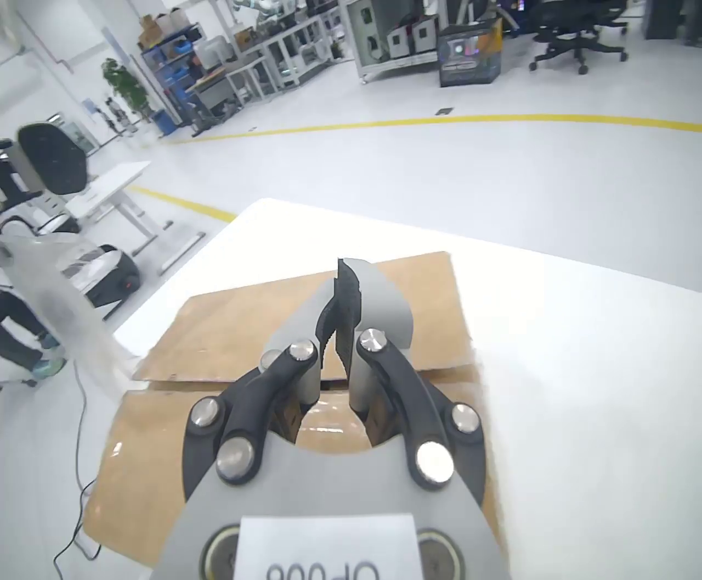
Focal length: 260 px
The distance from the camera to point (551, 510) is 8.4in.
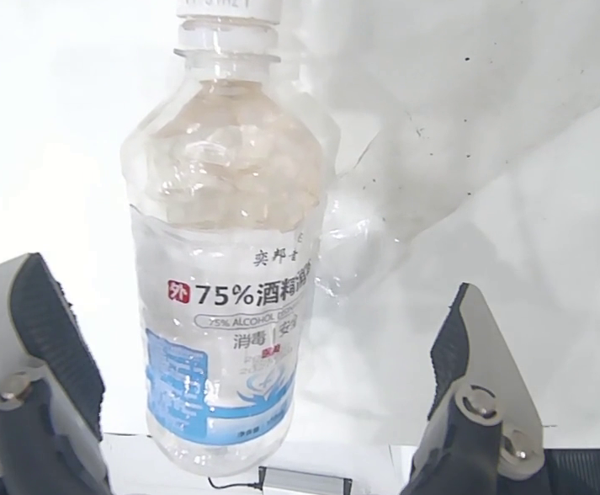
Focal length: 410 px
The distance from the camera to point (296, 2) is 5.4in.
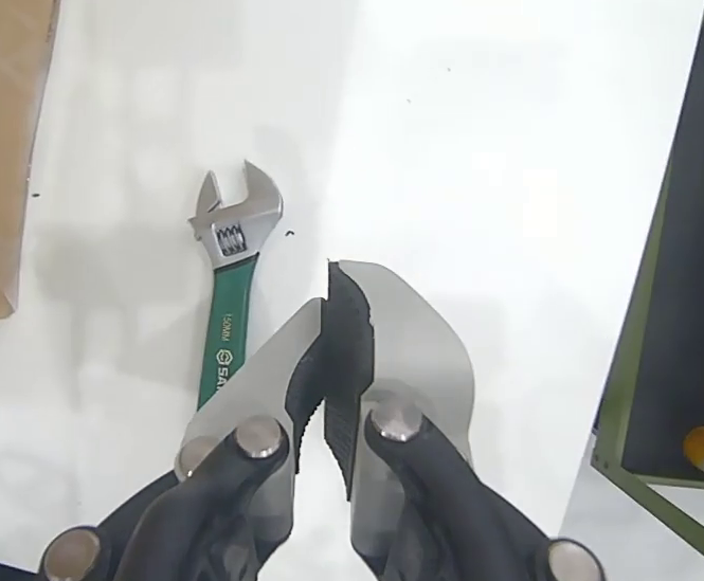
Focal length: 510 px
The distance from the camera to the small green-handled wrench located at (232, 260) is 9.3in.
